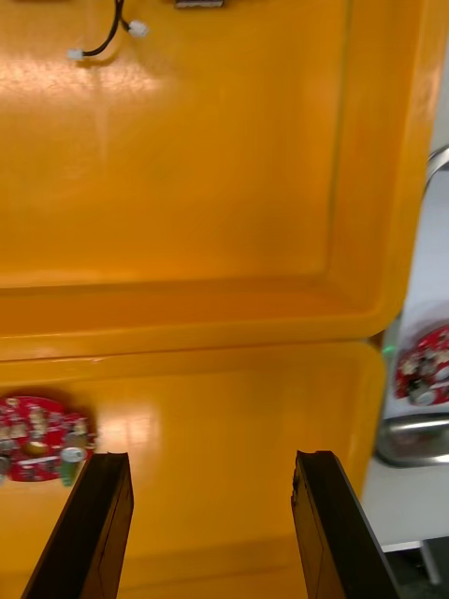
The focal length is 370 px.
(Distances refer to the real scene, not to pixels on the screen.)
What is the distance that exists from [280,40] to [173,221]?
0.13m

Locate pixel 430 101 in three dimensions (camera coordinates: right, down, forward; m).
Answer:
(0.106, -0.093, 0.179)

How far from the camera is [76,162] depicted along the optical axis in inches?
8.89

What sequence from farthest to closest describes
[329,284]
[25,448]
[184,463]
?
[184,463]
[25,448]
[329,284]

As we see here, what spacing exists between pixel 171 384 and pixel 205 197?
0.463 feet

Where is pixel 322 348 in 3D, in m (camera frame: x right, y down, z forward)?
(0.063, 0.034, 0.216)

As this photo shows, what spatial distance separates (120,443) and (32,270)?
151 mm

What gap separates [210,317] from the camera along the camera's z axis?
0.21m

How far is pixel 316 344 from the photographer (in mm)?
215

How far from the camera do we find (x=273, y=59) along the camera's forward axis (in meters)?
0.22

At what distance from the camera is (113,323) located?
203mm

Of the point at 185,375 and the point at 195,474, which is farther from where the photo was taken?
the point at 195,474

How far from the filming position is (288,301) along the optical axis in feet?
0.75

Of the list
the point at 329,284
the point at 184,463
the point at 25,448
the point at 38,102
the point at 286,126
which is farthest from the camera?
the point at 184,463

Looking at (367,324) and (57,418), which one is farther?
(57,418)

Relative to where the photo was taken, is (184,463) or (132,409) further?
(184,463)

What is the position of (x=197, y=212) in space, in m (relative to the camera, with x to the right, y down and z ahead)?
(-0.012, -0.052, 0.246)

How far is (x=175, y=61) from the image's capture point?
0.21 m

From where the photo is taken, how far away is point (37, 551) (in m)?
0.32

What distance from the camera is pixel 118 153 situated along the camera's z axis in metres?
0.23

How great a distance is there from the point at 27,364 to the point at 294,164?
7.96 inches

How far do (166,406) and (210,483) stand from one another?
3.59 inches

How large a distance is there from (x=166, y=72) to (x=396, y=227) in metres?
0.16
